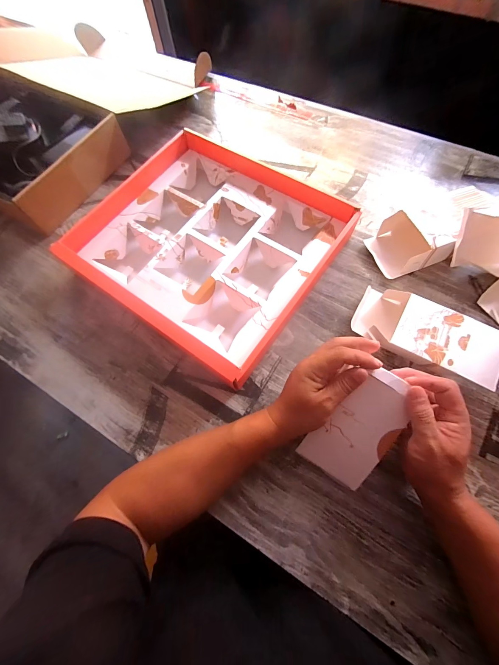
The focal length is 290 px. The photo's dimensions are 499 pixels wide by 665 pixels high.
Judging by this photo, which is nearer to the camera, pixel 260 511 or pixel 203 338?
pixel 260 511

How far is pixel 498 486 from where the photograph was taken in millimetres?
363

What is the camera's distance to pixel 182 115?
672 mm

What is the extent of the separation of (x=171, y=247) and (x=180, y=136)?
0.231 meters

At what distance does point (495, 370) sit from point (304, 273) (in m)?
0.279

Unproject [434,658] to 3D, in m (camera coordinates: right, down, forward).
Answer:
(0.200, 0.353, 0.310)

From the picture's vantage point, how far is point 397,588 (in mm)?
334

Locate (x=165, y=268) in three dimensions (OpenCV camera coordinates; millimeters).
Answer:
(-140, -106, 478)

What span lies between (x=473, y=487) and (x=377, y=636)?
0.672 feet

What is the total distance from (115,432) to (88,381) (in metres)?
0.092

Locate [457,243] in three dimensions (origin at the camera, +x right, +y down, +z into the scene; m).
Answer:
(0.310, -0.132, 0.427)

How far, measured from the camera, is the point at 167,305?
0.436 meters

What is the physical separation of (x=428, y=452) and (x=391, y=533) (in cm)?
13.5

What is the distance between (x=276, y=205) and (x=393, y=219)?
19.8cm

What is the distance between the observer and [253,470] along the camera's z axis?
0.381 meters

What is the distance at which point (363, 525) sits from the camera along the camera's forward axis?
14.01 inches

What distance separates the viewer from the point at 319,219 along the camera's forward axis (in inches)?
19.27

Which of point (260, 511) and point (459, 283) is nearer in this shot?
point (260, 511)

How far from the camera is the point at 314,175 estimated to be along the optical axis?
1.881 ft

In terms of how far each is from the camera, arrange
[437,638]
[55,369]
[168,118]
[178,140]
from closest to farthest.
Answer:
[437,638] < [55,369] < [178,140] < [168,118]

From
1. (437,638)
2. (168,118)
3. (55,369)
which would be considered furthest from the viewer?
(168,118)

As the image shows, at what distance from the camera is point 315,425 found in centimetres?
32.3
